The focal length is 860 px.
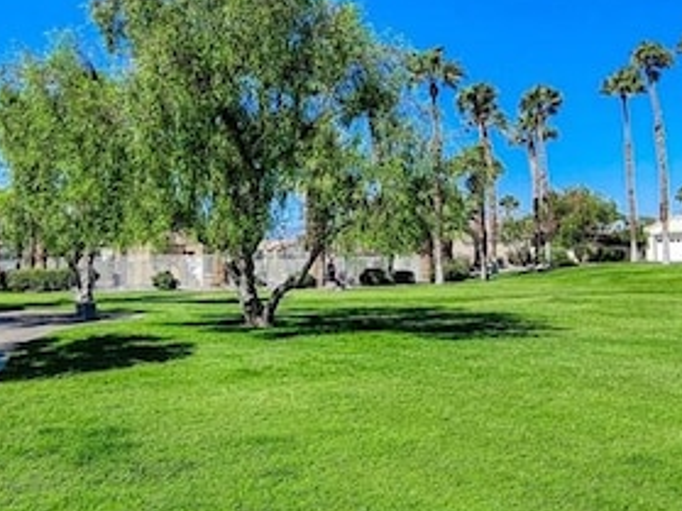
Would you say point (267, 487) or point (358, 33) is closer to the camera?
point (267, 487)

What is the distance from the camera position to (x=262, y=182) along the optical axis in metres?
14.6

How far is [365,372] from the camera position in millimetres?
10836

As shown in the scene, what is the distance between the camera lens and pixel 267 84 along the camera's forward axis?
14.2m

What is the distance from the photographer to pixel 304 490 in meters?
5.78

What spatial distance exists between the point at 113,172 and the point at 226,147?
3567 mm

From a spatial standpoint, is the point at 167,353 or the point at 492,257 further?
the point at 492,257

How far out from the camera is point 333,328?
17069mm

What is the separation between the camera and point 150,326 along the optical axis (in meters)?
18.7

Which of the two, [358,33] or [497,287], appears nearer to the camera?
[358,33]

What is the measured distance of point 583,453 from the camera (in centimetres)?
652

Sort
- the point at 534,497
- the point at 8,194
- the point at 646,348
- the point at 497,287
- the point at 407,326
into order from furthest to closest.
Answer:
1. the point at 497,287
2. the point at 8,194
3. the point at 407,326
4. the point at 646,348
5. the point at 534,497

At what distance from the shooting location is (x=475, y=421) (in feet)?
25.5

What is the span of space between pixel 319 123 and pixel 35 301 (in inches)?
918

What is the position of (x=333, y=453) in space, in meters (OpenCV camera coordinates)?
(-0.05, 1.48, 6.73)

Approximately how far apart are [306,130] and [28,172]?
39.2ft

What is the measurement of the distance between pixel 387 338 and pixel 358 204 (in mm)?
2429

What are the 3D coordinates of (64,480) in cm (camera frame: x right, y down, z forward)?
(-190, 152, 613)

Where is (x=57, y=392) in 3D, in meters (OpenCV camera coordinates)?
(-3.16, 1.49, 9.86)

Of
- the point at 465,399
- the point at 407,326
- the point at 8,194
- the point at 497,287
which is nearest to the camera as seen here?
the point at 465,399

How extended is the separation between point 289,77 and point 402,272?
40921 millimetres

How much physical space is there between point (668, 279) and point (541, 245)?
3100 cm

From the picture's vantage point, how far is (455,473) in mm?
6119
